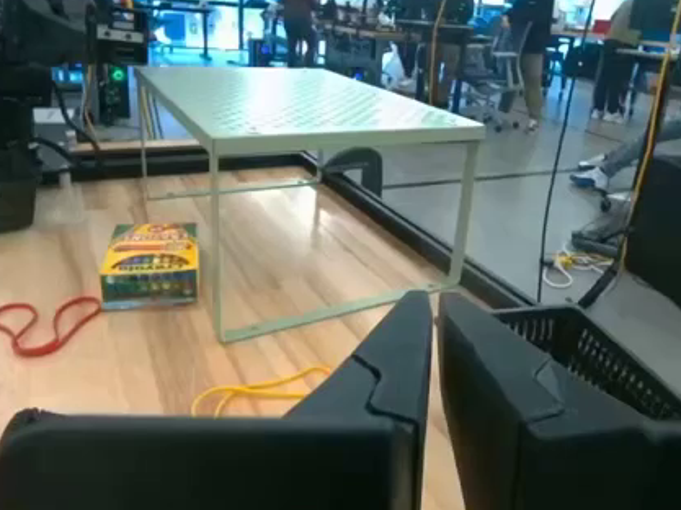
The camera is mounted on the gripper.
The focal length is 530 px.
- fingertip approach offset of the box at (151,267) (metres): 0.292
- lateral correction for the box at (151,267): left
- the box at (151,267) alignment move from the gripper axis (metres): 0.206 to the left and 0.128 down
